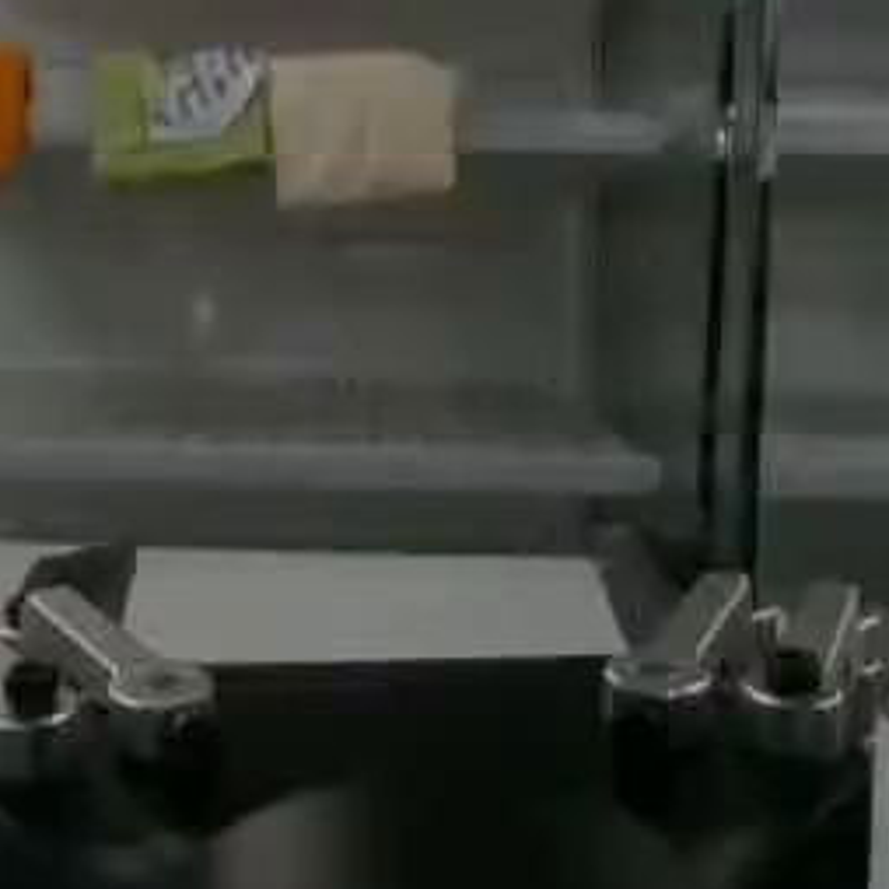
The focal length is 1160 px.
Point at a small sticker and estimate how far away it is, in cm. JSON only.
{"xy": [211, 78], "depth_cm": 121.4}
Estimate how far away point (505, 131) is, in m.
1.217
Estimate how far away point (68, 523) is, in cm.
161.0
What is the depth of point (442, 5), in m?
1.574
